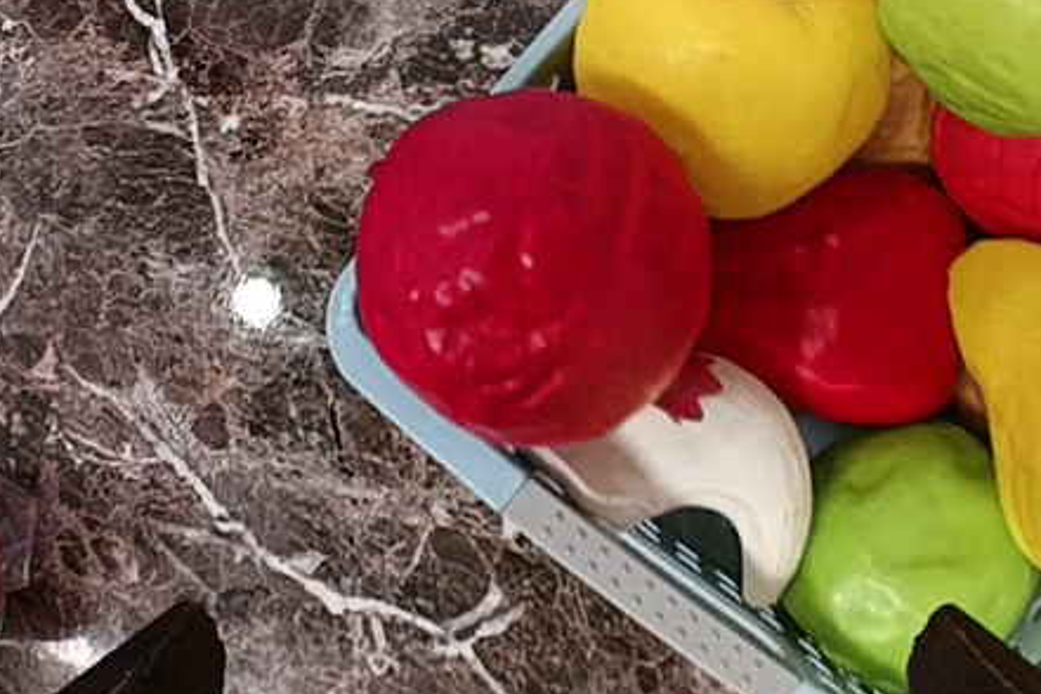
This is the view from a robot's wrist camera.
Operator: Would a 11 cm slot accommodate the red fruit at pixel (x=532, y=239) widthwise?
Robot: yes
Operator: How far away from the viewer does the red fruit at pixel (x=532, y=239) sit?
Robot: roughly 13.6 cm
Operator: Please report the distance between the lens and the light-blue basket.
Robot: roughly 17.9 cm
